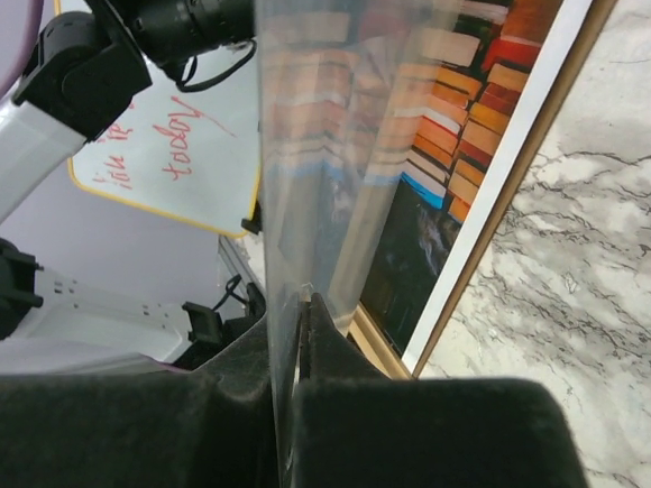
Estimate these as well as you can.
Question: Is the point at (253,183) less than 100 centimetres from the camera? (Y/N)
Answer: Y

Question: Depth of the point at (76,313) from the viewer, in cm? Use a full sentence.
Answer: Along the camera's viewing axis, the point at (76,313) is 45.7 centimetres out.

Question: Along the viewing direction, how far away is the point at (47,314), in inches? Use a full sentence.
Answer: Along the camera's viewing axis, the point at (47,314) is 17.1 inches out.

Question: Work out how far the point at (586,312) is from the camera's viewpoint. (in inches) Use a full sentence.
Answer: The estimated depth of the point at (586,312) from the camera is 9.3 inches.

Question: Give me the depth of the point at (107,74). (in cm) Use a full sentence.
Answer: Measured from the camera, the point at (107,74) is 29.6 centimetres away.

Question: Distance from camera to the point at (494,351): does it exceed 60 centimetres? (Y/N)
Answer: N

